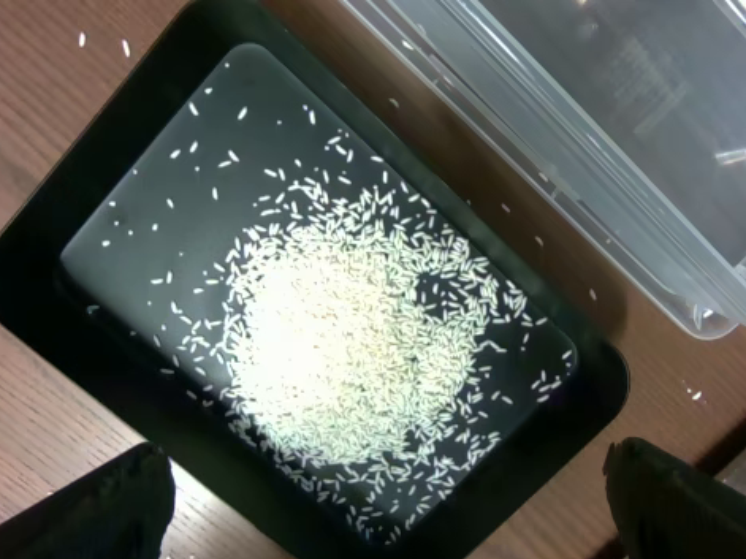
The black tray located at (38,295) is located 9.6 inches from the end effector's fingertips.
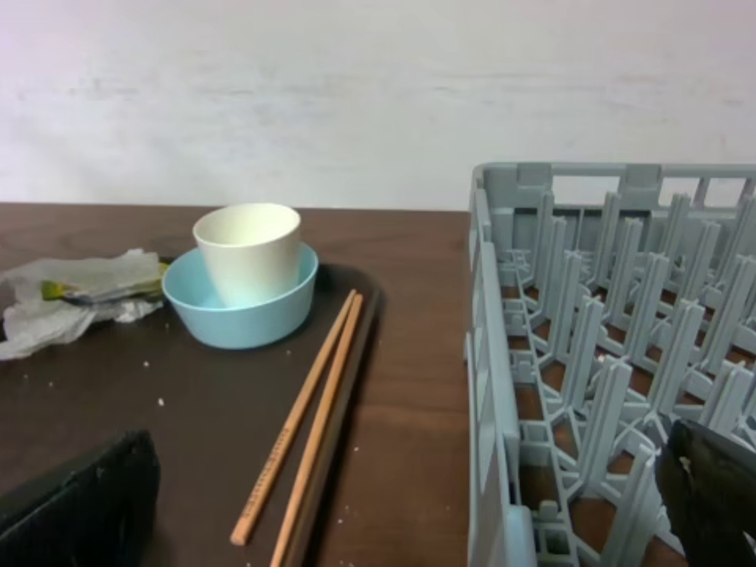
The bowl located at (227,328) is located 11.7 inches from the end effector's fingertips.
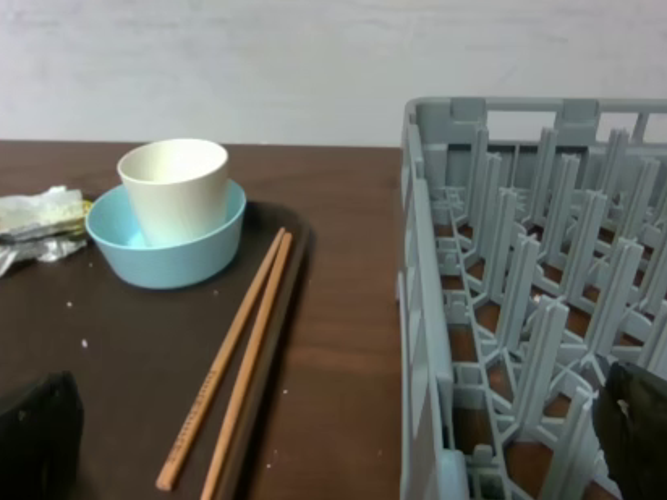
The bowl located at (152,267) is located 11.7 inches from the end effector's fingertips.
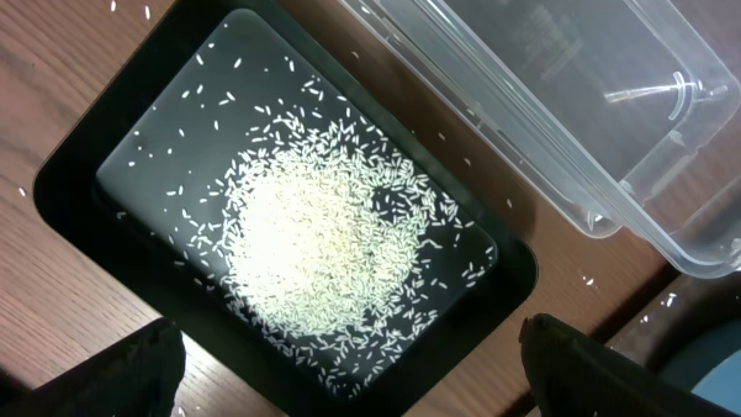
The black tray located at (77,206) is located 9.6 inches from the end effector's fingertips.
